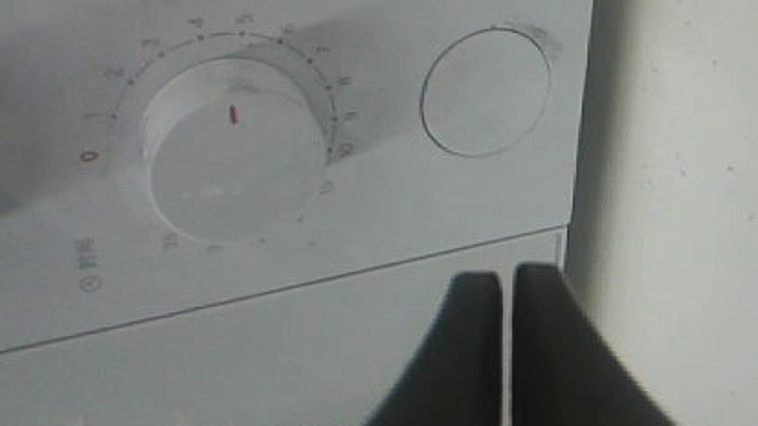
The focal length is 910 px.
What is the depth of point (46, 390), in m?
0.217
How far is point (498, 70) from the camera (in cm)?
22.8
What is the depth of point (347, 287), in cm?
23.9
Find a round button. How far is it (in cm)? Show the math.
Position in the image: (485, 87)
Endpoints: (435, 143), (535, 43)
Span in the image = √((535 - 435)² + (143 - 43)²) = 141 px
True span ≈ 3.6 cm
Distance from the camera = focal length · true span / span in the image = 910 · 3.6 / 141 = 23.2 cm
